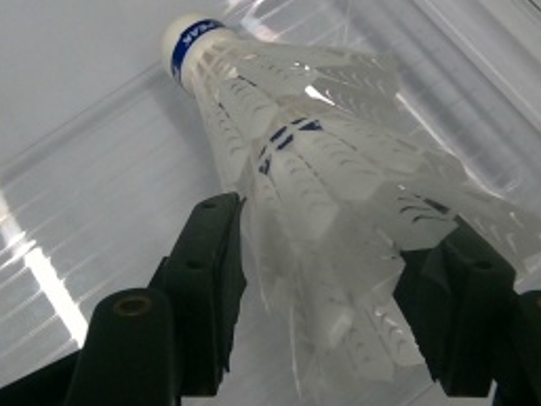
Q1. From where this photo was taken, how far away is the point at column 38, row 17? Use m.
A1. 0.195 m

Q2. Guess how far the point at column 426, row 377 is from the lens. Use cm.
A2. 14.8 cm

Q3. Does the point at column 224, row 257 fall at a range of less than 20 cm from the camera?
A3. Yes

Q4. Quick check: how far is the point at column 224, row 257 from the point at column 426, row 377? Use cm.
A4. 9.9 cm

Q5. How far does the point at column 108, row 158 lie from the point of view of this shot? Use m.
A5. 0.175 m

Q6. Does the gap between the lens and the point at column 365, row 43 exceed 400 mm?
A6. No

